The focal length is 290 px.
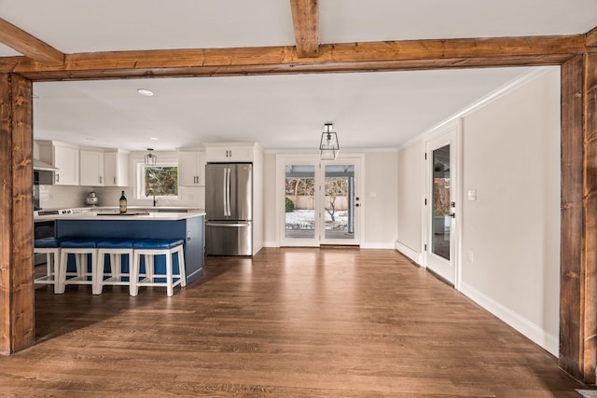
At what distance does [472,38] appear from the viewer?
1.97 meters

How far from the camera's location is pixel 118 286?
149 inches

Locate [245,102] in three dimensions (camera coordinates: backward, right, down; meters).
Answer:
(-3.25, -0.58, -1.08)

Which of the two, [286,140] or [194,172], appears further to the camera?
[194,172]

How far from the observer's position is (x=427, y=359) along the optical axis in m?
2.12

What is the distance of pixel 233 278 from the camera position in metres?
4.16

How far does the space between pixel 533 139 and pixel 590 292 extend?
1208 mm

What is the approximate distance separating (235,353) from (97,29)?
7.93 ft

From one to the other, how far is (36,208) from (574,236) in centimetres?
741

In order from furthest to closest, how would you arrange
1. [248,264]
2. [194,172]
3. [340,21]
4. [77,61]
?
1. [194,172]
2. [248,264]
3. [77,61]
4. [340,21]

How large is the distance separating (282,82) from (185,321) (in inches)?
94.2

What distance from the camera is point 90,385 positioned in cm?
183

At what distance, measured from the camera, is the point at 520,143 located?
255 centimetres

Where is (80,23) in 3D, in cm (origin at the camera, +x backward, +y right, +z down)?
(-182, -136, -109)

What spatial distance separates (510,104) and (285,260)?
12.7 ft

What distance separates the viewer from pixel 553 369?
2.01 metres

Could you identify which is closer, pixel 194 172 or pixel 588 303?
pixel 588 303

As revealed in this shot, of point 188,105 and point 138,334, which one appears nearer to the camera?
point 138,334

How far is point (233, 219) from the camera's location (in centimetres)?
565

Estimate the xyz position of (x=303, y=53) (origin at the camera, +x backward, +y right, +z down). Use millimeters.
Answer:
(-1997, 35, -992)

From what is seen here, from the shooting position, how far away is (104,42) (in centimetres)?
206

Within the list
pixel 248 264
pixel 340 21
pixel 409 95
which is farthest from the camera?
pixel 248 264

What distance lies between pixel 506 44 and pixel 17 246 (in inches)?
149
